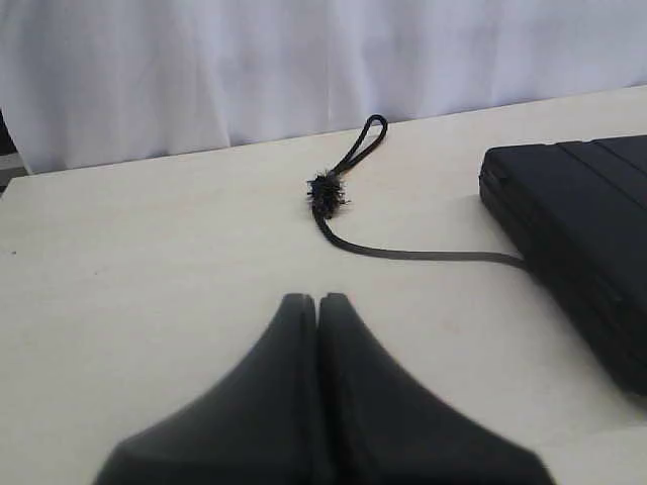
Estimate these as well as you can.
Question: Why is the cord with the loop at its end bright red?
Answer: The cord with the loop at its end is actually black, not red.

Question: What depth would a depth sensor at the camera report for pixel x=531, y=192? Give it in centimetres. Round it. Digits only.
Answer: 41

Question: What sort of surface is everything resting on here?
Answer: A pale, off-white tabletop

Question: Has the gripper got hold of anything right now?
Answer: No, nothing

